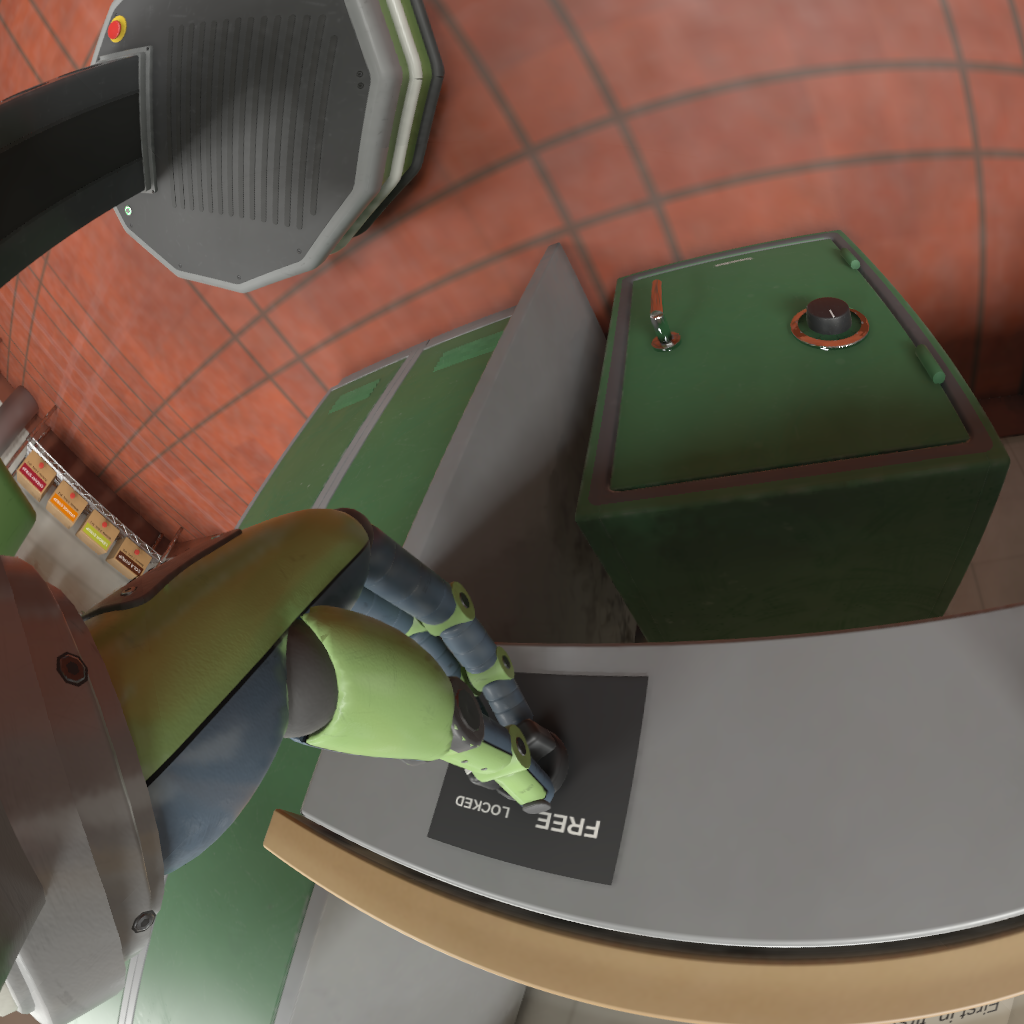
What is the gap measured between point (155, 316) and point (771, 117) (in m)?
1.57

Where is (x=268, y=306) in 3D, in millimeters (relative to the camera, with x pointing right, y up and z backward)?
(-592, 500, -974)

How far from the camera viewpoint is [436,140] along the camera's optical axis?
61.9 cm

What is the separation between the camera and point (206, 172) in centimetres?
46.8

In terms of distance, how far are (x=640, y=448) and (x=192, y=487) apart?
2.12 meters

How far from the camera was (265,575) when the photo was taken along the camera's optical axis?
0.07 m

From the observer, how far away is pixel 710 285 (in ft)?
1.99

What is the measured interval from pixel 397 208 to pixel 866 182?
0.82 meters

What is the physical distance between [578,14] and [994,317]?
91.3 cm

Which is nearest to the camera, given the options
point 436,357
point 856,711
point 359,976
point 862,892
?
point 862,892

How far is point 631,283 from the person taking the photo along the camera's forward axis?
2.385 ft

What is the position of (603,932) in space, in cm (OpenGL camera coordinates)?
(3.7, -16.9, -13.5)

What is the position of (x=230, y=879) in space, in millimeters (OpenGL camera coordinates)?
(-278, -363, -309)

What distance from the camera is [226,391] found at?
1.26 metres

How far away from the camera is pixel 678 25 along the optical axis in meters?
0.39

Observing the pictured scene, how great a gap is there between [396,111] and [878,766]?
742mm

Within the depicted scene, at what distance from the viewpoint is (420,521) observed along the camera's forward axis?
38.1 cm

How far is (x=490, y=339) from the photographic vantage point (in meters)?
0.77

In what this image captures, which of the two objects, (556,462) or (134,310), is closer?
(556,462)

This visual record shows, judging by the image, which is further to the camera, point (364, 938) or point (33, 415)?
point (33, 415)

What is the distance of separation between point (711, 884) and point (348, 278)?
106.9 centimetres

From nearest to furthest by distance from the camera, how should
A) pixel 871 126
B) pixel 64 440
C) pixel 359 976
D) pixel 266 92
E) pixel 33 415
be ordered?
1. pixel 359 976
2. pixel 266 92
3. pixel 871 126
4. pixel 33 415
5. pixel 64 440
